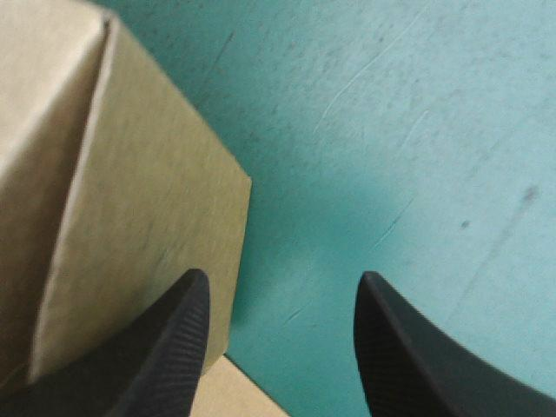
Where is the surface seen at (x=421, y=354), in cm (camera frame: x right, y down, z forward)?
(2.6, 3.0, 7.9)

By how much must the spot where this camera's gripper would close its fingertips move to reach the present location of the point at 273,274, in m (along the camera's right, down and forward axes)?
(-0.004, 0.020, 0.138)

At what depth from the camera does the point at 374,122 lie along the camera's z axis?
24.7cm

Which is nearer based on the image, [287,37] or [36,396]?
[36,396]

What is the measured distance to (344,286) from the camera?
253 mm

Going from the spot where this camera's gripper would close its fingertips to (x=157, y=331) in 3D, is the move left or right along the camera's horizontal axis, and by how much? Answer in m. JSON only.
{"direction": "left", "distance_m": 0.025}

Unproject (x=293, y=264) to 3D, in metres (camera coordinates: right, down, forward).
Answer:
(0.010, 0.046, 0.258)

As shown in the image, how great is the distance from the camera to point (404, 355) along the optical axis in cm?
8.1

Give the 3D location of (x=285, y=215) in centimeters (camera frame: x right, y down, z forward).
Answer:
(0.5, 1.6, 25.7)

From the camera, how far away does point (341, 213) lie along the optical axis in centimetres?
25.2

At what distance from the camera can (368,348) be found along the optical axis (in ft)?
0.347

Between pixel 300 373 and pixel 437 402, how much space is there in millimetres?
211

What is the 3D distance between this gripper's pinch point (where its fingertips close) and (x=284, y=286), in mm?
140

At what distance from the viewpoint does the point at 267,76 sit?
25.6 cm

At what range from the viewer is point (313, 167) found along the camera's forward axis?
0.254 m

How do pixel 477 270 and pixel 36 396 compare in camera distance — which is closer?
pixel 36 396

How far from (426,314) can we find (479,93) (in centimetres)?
12.8

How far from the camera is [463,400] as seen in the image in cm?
6.4

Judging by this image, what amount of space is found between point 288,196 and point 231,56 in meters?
0.091

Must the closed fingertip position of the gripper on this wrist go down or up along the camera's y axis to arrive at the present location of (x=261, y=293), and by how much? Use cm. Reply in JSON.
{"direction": "down", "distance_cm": 3.2}

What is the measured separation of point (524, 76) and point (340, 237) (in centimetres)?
13.3

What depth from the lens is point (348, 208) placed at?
0.251 m

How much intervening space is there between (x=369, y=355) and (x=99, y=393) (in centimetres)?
6.5

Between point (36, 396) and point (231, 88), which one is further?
point (231, 88)
